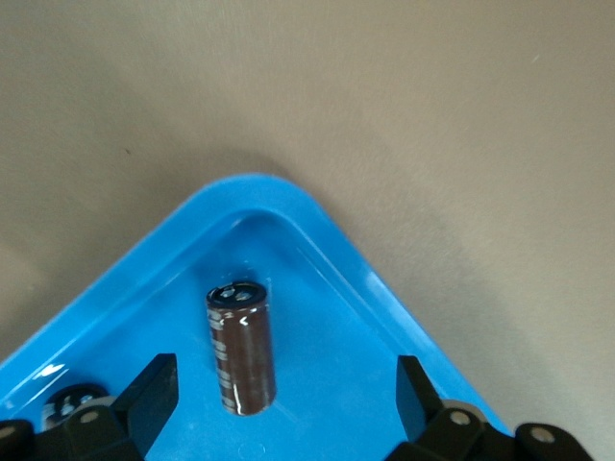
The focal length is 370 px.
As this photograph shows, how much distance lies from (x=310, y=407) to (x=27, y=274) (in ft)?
0.56

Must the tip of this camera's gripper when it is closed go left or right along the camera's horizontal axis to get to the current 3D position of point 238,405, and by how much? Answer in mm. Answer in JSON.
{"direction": "left", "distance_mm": 26}

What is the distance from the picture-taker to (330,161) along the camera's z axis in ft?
0.59

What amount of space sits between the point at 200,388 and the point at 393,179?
0.517ft

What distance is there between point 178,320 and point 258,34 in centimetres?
14.6

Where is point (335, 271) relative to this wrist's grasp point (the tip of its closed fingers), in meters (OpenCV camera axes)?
(0.021, -0.046, 0.000)

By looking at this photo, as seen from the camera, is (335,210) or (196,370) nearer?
(335,210)

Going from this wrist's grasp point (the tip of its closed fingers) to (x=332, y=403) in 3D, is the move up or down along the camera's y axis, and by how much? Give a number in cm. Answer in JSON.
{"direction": "down", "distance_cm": 3.8}

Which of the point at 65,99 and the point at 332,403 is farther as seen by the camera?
the point at 332,403

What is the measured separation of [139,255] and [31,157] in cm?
7.5

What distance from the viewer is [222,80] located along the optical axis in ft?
0.55

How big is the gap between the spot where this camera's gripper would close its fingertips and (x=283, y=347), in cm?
4.3

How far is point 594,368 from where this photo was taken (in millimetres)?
229

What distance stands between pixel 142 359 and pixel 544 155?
0.24 m

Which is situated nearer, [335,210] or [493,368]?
[335,210]

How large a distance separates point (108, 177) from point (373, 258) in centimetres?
13.7

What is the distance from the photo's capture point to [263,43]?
0.534ft

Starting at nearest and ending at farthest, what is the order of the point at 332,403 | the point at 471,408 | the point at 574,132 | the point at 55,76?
the point at 471,408 → the point at 55,76 → the point at 574,132 → the point at 332,403

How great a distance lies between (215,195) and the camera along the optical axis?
148 mm

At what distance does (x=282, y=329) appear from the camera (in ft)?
0.67

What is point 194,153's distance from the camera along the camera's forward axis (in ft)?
0.57

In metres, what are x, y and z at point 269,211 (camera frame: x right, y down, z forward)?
(-0.017, -0.009, 0.154)

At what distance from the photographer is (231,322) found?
173 mm

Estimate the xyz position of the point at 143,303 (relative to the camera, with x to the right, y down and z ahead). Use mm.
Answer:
(-87, 35, 192)

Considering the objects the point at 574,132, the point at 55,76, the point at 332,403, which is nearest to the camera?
the point at 55,76

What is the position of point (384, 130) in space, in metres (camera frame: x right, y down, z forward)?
(0.035, -0.050, 0.177)

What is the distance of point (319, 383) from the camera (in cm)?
21.5
